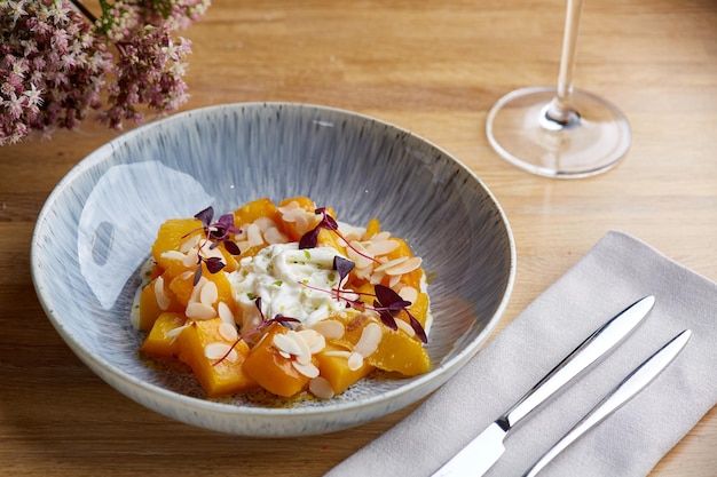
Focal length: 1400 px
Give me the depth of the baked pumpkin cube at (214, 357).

Approx. 55.4 cm

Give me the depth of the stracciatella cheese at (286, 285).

Approx. 59.0 cm

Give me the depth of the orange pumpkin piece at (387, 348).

Approx. 56.7 cm

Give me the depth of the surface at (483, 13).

Approx. 85.8 cm

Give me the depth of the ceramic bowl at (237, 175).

Approx. 68.8 cm

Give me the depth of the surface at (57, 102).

Approx. 67.5 cm

